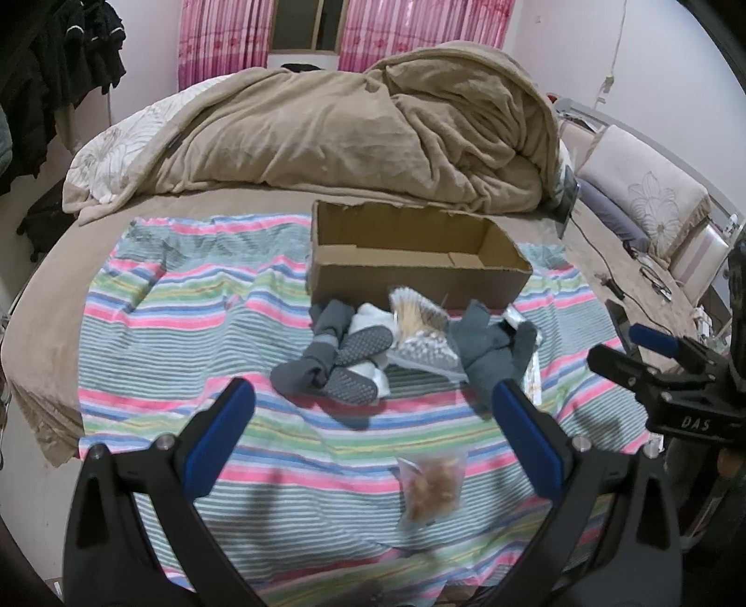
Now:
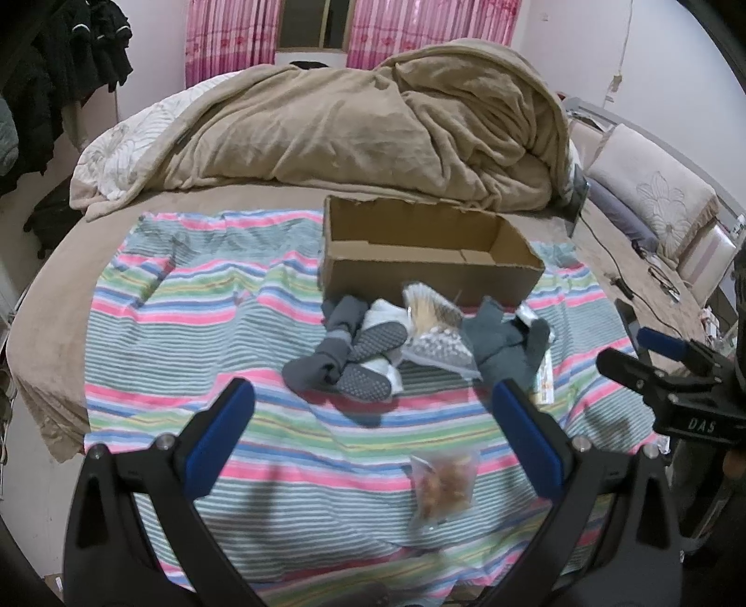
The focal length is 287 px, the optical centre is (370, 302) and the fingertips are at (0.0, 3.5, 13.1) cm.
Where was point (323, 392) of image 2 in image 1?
[311, 395]
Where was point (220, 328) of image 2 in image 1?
[210, 333]
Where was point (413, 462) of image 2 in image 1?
[400, 464]
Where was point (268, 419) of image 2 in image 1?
[257, 422]
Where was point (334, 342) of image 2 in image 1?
[322, 346]
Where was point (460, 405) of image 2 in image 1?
[447, 408]
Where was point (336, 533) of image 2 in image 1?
[326, 534]
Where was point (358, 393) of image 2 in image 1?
[345, 397]
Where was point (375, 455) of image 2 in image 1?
[363, 457]
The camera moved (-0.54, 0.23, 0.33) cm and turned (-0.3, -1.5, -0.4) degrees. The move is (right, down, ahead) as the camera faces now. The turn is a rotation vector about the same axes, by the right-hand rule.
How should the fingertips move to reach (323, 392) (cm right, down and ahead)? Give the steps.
Match in image 1: (311, 395)
Lens distortion: small
Without the rotation = (311, 395) rotated by (0.3, 1.5, 0.4) degrees = (318, 392)
Parallax in x = 318 - 323 = -5 px, too small to triangulate
Estimated depth: about 24.5 cm
Right of the camera: about -4.2 cm
Down from the camera: about 8.1 cm
Offset = (right, down, depth) - fingertips = (-4.2, 8.1, 24.5) - (0.0, 3.5, 13.1) = (-4.2, 4.6, 11.4) cm
If I closed now, would that point be between the fingertips? no
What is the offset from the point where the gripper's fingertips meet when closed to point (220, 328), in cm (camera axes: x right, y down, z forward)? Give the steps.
Match in image 1: (210, 333)
Lens distortion: too large to triangulate
Estimated depth: about 27.3 cm
Right of the camera: about -15.9 cm
Down from the camera: about 2.8 cm
Offset = (right, down, depth) - fingertips = (-15.9, 2.8, 27.3) - (0.0, 3.5, 13.1) = (-15.9, -0.7, 14.2) cm
If I closed now, would that point be between the fingertips? no
